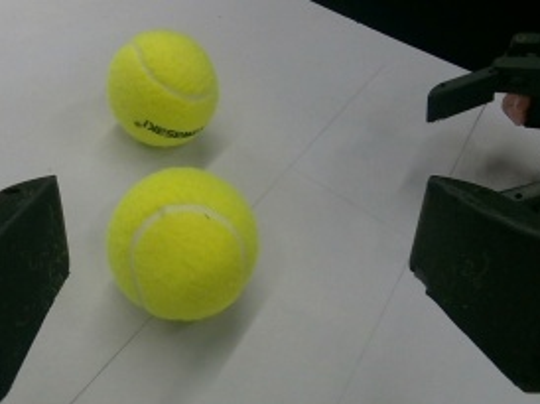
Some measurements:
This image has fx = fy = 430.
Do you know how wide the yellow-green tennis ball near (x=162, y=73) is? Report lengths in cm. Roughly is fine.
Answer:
6 cm.
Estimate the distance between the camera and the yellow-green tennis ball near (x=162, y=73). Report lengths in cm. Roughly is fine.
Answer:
23 cm.
